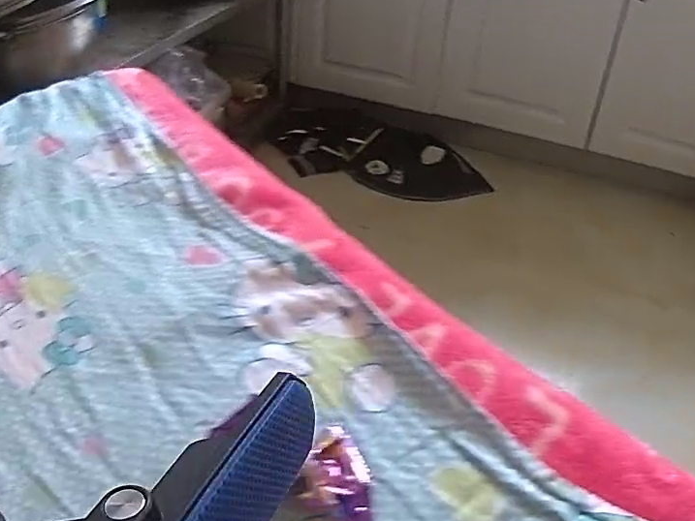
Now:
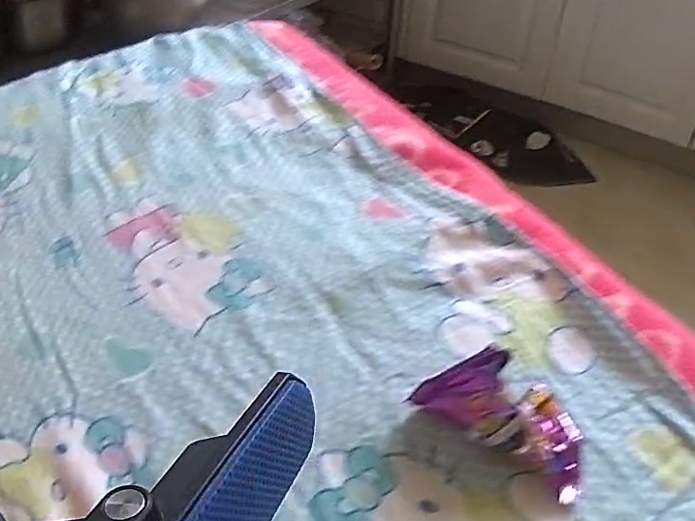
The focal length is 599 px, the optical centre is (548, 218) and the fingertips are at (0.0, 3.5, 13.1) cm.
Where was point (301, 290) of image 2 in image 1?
[122, 343]
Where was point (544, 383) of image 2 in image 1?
[339, 425]
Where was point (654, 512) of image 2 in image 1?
out of view
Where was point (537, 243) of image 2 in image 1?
[345, 279]
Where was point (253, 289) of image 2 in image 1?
[81, 345]
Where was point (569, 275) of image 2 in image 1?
[374, 310]
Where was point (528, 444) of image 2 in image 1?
[313, 489]
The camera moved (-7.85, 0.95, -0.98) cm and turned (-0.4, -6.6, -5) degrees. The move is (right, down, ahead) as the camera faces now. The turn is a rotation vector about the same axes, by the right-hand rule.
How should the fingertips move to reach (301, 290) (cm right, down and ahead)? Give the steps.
In image 1: (122, 343)
Lens distortion: too large to triangulate
Estimated depth: about 30.7 cm
Right of the camera: about -13.5 cm
Down from the camera: about 3.9 cm
From the fingertips = (right, down, depth) - fingertips = (-13.5, 3.9, 30.7) - (0.0, 3.5, 13.1) = (-13.5, 0.4, 17.6) cm
Between the fingers? no
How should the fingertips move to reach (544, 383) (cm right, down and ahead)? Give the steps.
In image 1: (339, 425)
Lens distortion: too large to triangulate
Estimated depth: about 30.0 cm
Right of the camera: about -0.2 cm
Down from the camera: about 8.5 cm
From the fingertips = (right, down, depth) - fingertips = (-0.2, 8.5, 30.0) - (0.0, 3.5, 13.1) = (-0.2, 5.0, 16.9) cm
Between the fingers? no
